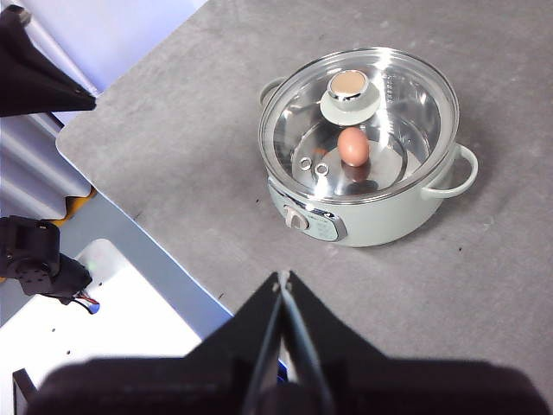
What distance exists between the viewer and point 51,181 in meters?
1.605

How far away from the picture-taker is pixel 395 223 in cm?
46.4

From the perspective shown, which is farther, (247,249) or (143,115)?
(143,115)

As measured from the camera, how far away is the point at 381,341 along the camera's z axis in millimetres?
471

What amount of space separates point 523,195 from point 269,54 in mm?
515

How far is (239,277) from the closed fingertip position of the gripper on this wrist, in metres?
0.432

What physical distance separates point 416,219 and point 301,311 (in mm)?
408

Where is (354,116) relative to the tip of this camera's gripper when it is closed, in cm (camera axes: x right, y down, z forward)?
(7.9, -12.6, 29.9)

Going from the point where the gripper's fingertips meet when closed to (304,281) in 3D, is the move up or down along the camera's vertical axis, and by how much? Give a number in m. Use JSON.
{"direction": "down", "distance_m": 0.076}

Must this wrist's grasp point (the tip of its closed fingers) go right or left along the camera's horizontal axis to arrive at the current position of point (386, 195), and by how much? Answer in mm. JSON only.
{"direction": "right", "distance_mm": 110}

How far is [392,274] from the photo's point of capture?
19.93 inches

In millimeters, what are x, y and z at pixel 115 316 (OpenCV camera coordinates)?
(-244, 161, 570)

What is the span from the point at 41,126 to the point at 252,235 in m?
1.347

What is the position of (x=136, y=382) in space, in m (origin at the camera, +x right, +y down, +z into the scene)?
(-0.020, 0.024, 0.053)

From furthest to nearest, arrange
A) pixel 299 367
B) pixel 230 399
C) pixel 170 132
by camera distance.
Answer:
pixel 170 132, pixel 299 367, pixel 230 399

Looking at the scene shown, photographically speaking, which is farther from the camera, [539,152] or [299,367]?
[539,152]

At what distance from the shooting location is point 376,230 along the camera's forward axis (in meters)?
0.467

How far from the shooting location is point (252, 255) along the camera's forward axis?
568mm

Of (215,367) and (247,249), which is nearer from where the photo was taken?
(215,367)

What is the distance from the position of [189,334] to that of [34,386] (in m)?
0.235

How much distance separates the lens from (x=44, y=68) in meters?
0.313

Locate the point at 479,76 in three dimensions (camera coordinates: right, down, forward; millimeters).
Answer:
(312, -207, 625)

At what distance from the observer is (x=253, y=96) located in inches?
28.51

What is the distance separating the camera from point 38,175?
156.2 cm

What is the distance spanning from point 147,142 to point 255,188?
0.826ft

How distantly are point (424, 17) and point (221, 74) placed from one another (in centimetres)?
39.5

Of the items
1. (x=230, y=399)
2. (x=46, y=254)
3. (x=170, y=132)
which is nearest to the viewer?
(x=230, y=399)
